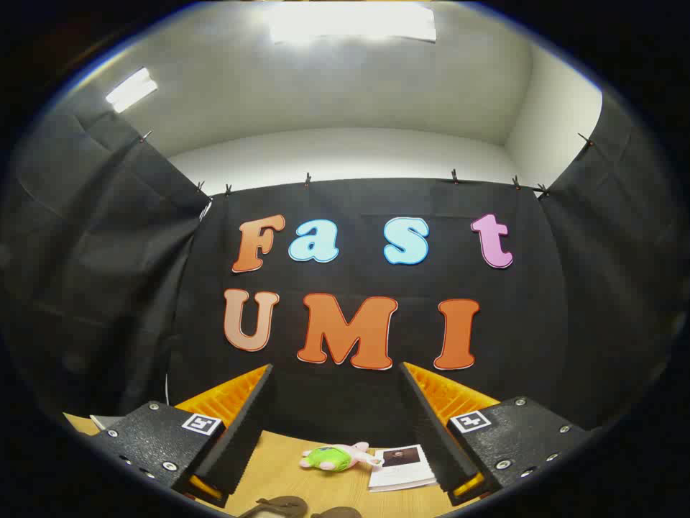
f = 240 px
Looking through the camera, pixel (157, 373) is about 0.75 m away.
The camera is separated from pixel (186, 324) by 0.99 m.
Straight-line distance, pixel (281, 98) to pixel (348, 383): 2.90 m.
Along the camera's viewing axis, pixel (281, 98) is 1.95 m out.
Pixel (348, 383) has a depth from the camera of 0.75 m.
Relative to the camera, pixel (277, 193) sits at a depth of 1.35 m.
